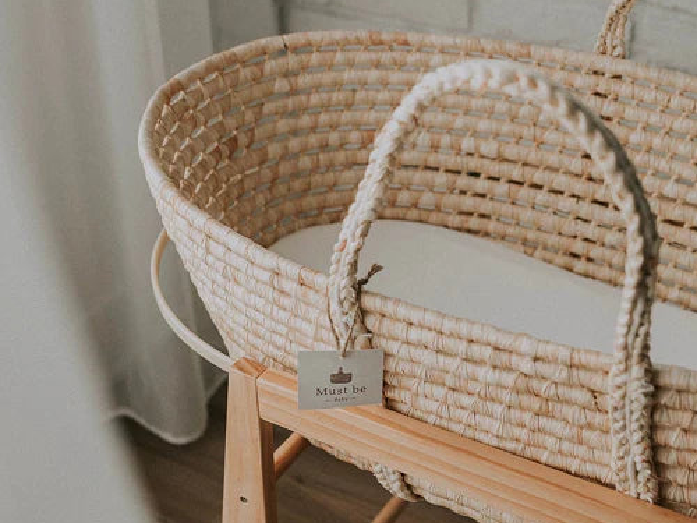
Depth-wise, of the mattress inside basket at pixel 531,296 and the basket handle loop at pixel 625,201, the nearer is the basket handle loop.
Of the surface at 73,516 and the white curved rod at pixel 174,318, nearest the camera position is the white curved rod at pixel 174,318.
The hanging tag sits 1.5 meters from the camera.
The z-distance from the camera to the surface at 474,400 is 1.4 meters.
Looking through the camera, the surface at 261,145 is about 1.8 meters away.
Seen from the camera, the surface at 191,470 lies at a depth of 2.1 meters.
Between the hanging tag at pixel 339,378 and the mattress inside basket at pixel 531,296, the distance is 0.4 meters.
